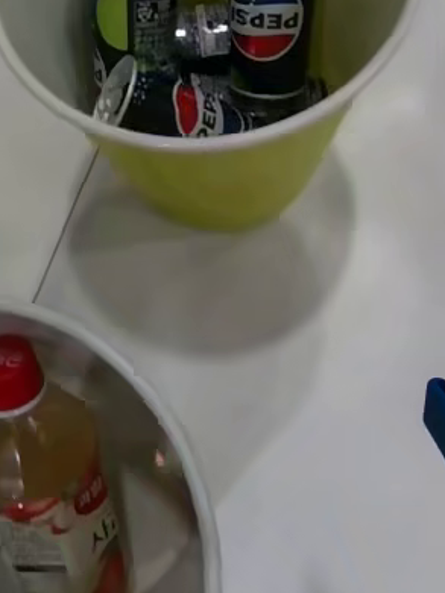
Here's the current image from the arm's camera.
Which is farther out, the can located at (196, 112) or the plastic bottle located at (31, 473)?
[a] the plastic bottle [b] the can
Answer:
[b]
Give an estimate of the distance between the can located at (196, 112) and the plastic bottle located at (31, 473).
[a] 0.216 meters [b] 0.124 meters [c] 0.040 meters [d] 0.071 meters
Answer:
[a]
How much is the distance from the point at (100, 64) to the point at (366, 516)?
[a] 0.351 meters [b] 0.500 meters [c] 0.713 meters
Answer:
[a]
What distance is the point at (350, 360) from the camera at?
[a] 0.449 meters [b] 0.285 meters [c] 0.181 meters
Answer:
[a]
In terms of distance from the camera, does the point at (289, 97) exceed the point at (366, 516)?
[a] No [b] Yes
Answer:
[a]
Camera distance of the point at (100, 64)?
[a] 0.751 meters [b] 0.169 meters [c] 1.583 meters [d] 0.357 meters
Answer:
[d]
